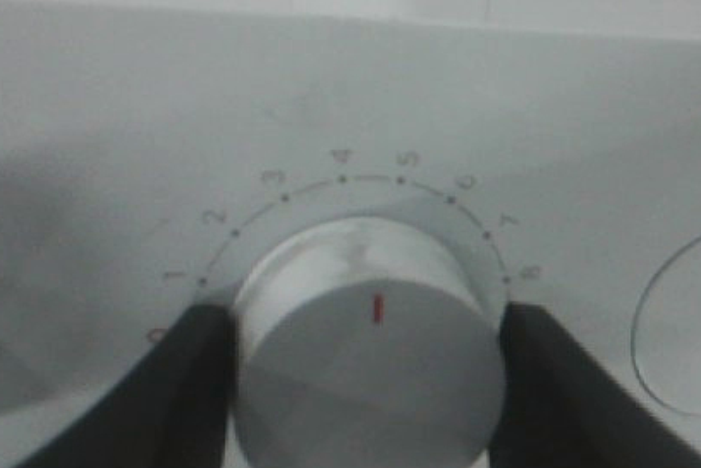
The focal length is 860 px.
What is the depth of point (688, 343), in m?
0.133
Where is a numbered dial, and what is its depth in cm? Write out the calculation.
Position in the image: (365, 375)
Edge pixels: (238, 365), (503, 361)
Size in the image = sqrt((503 - 238)**2 + (365 - 361)**2) = 265 px
Actual size ~ 3.4 cm
Distance from the camera = focal length * actual size / size in the image = 860 * 3.4 / 265 = 11.0 cm
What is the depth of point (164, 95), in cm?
10.6
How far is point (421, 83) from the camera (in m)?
0.112
